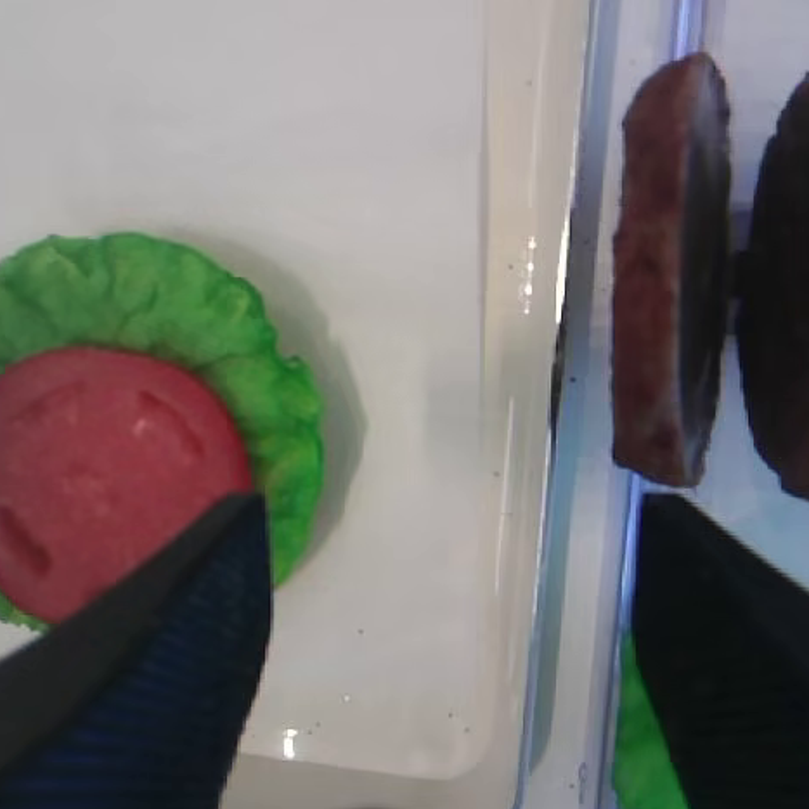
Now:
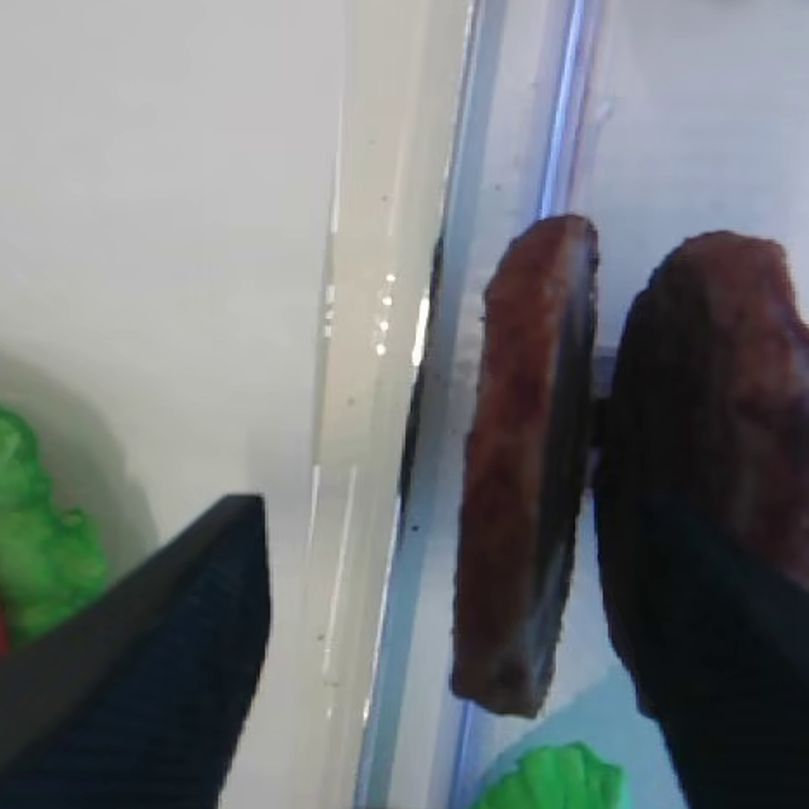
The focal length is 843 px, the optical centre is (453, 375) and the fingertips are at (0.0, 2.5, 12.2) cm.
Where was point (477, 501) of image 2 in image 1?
[625, 286]
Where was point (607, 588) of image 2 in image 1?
[751, 411]
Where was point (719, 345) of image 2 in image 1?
out of view
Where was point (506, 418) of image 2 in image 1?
[647, 213]
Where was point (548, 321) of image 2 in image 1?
[679, 129]
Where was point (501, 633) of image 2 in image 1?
[652, 395]
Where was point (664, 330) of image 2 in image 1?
[791, 162]
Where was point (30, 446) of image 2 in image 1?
[258, 304]
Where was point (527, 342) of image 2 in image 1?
[661, 149]
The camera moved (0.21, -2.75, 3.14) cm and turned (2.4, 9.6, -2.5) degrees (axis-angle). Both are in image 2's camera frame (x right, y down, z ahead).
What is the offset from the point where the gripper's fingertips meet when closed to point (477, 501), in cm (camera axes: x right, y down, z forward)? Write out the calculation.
Same point in image 1: (625, 286)
Lens distortion: small
Corrected for the turn = (625, 286) rotated by (-2.4, -9.6, 2.5) degrees = (484, 327)
Disparity in y = 327 − 501 = -174 px
Pixels from centre = 327 − 375 = -48 px
Depth = (focal length × move down − pixels from centre × move ahead) / disparity = (843 × (-2.75) − (-48) × 3.14) / (-174) = (-2318.25 − (-150.72)) / (-174) = -2167.53 / (-174) = 12.5 cm
Right of the camera = (x − centre x) × depth / focal length = (477 − 453) × 12.5 / 843 = 0.4 cm
Down from the camera = (y − centre y) × depth / focal length = (501 − 375) × 12.5 / 843 = 1.9 cm
From the fingertips = (right, down, depth) − fingertips = (0.4, 1.9, 12.5) − (0.0, 2.5, 12.2) = (0.4, -0.6, 0.3) cm
Would closing now pinch that exact spot? yes
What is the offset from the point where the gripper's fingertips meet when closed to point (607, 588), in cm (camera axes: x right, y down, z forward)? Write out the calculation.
Same point in image 1: (751, 411)
Lens distortion: small
Corrected for the turn = (751, 411) rotated by (-2.4, -9.6, 2.5) degrees = (598, 454)
Disparity in y = 454 − 588 = -134 px
Pixels from centre = 454 − 375 = 79 px
Depth = (focal length × move down − pixels from centre × move ahead) / disparity = (843 × (-2.75) − 79 × 3.14) / (-134) = (-2318.25 − 248.06) / (-134) = -2566.31 / (-134) = 19.2 cm
Right of the camera = (x − centre x) × depth / focal length = (607 − 453) × 19.2 / 843 = 3.5 cm
Down from the camera = (y − centre y) × depth / focal length = (588 − 375) × 19.2 / 843 = 4.9 cm
From the fingertips = (right, down, depth) − fingertips = (3.5, 4.9, 19.2) − (0.0, 2.5, 12.2) = (3.5, 2.4, 7.0) cm
Would closing now pinch that exact spot? no
